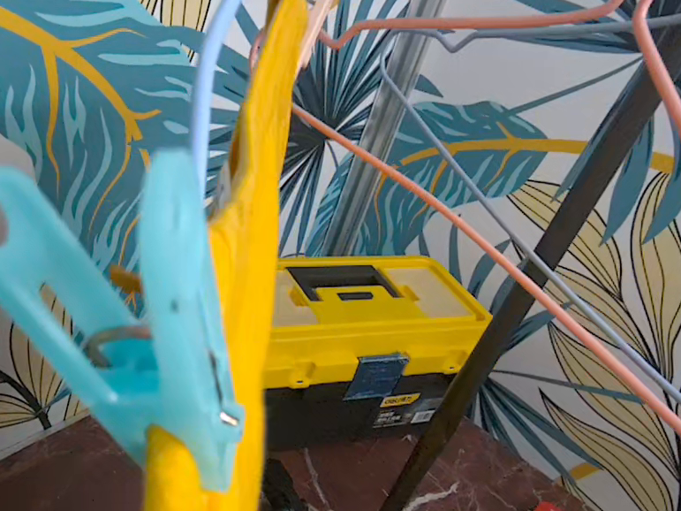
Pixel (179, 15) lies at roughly 56.4 centimeters from the camera.
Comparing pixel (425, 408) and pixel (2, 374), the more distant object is pixel (425, 408).
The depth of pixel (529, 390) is 91.5 centimeters.
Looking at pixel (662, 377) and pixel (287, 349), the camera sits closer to pixel (287, 349).
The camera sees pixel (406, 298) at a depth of 76.9 centimeters.
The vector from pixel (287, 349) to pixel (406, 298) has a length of 19.9 centimeters.
